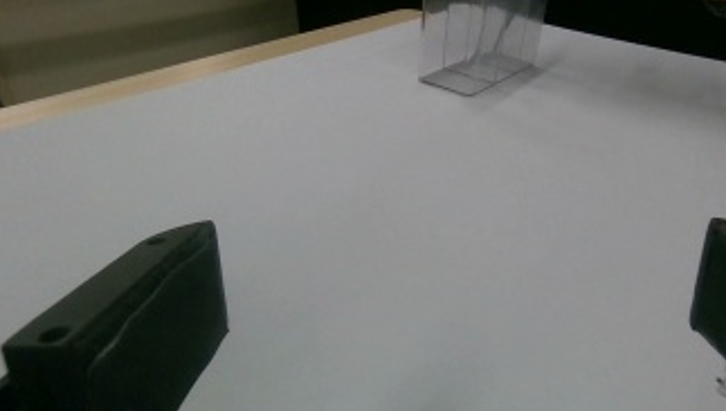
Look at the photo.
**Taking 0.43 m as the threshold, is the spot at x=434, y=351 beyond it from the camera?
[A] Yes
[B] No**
B

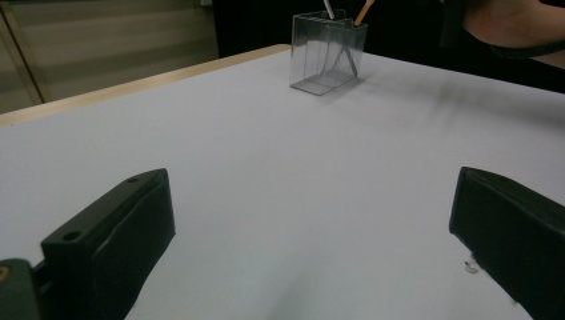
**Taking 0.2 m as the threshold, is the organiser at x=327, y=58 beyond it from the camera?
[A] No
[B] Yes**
B

